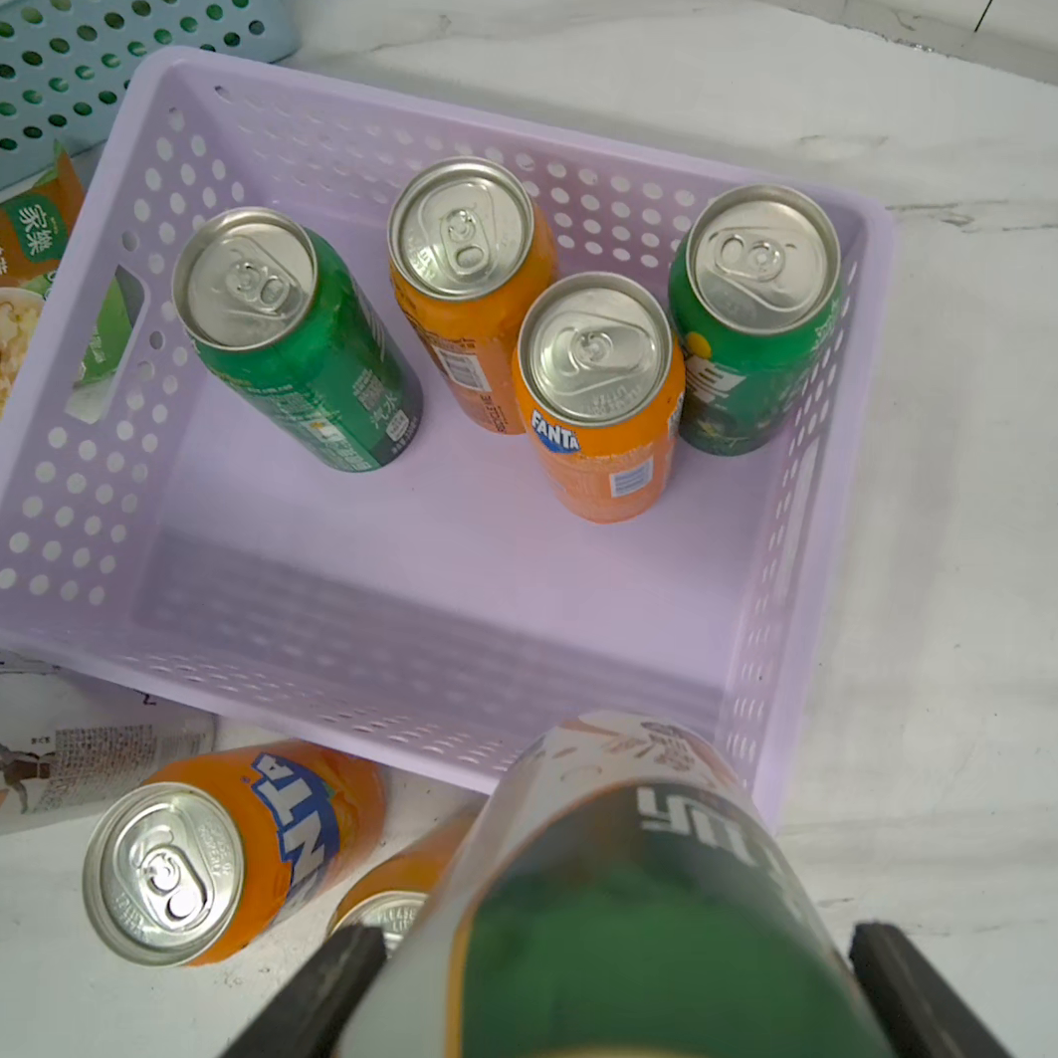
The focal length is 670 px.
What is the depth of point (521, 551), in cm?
34.5
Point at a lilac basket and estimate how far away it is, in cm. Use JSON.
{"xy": [412, 561], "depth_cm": 34.6}
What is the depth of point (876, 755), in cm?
32.5
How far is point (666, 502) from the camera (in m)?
0.345
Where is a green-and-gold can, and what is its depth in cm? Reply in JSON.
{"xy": [619, 892], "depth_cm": 7.0}
